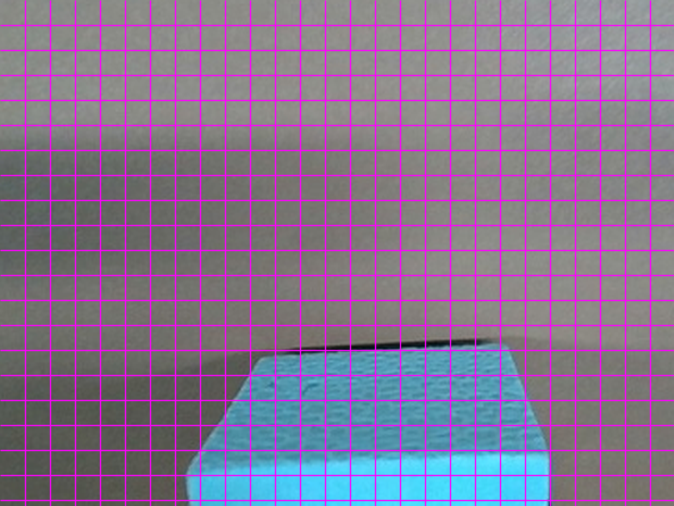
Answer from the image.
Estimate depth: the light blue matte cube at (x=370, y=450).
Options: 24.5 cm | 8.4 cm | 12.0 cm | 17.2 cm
12.0 cm
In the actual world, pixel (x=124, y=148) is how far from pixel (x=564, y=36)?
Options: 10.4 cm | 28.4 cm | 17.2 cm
10.4 cm
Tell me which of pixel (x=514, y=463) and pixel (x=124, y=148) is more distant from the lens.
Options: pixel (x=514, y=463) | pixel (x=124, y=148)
pixel (x=124, y=148)
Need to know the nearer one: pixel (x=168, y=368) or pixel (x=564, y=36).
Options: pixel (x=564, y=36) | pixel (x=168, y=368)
pixel (x=564, y=36)
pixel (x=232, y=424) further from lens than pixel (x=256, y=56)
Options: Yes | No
No
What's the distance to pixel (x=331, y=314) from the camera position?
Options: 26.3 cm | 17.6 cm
17.6 cm
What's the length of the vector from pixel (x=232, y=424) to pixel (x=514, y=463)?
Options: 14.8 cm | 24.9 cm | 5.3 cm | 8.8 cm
5.3 cm
